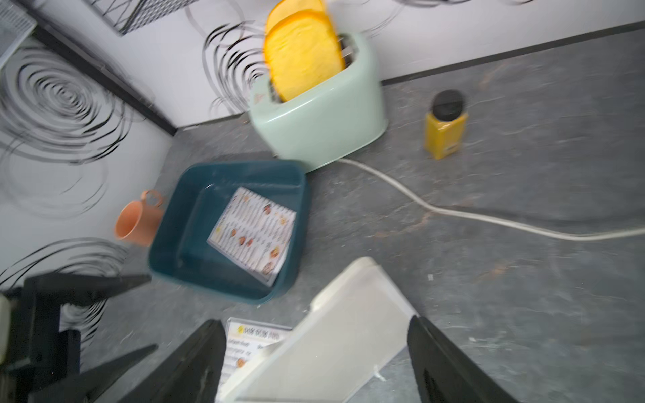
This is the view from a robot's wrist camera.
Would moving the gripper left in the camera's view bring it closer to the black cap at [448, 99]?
No
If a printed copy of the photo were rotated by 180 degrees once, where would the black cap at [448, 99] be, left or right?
Left
